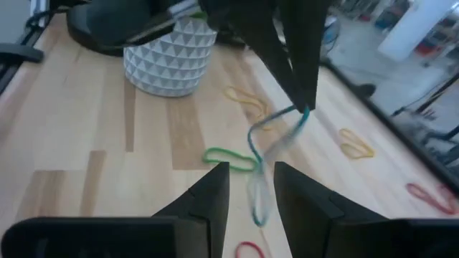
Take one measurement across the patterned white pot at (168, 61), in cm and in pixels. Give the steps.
True size: about 14.0 cm
Edge pixels: (133, 84), (215, 41)
Size in the image = sqrt((215 - 133)^2 + (84 - 41)^2) = 93 px
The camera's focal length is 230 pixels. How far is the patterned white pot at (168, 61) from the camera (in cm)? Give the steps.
Depth = focal length * true size / size in the image = 230 * 14.0 / 93 = 34.6 cm
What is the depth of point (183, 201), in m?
0.067
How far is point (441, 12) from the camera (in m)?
3.361
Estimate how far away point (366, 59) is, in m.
4.040
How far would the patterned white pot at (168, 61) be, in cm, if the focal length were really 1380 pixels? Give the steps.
Depth = focal length * true size / size in the image = 1380 * 14.0 / 93 = 207.7 cm
